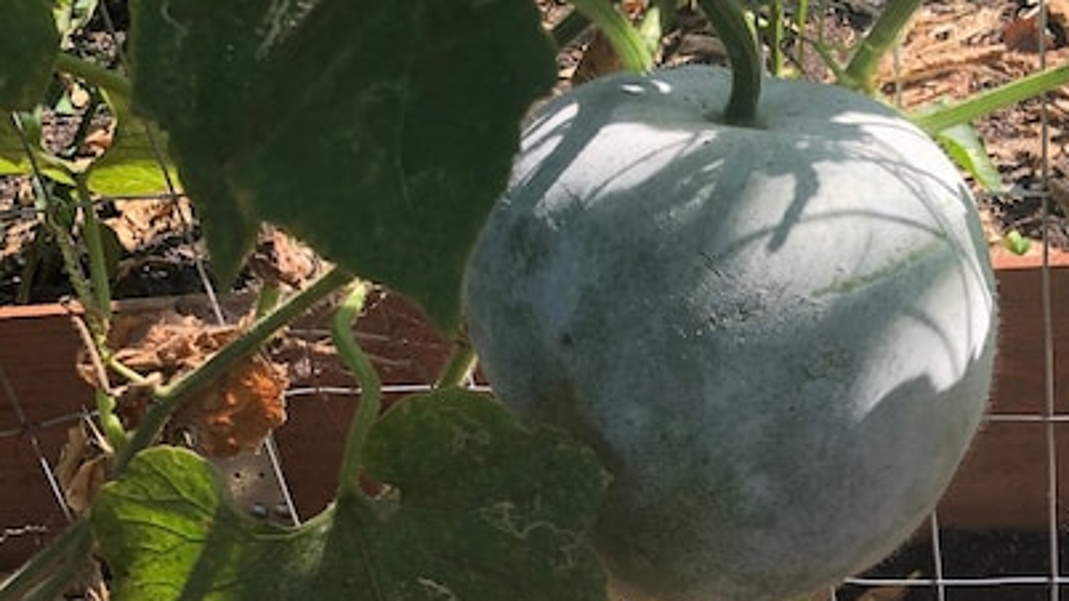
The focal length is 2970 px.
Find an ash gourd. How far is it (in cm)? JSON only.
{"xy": [737, 328], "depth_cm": 110.5}
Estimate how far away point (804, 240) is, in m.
1.108
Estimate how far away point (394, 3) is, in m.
0.988
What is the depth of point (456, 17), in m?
0.974
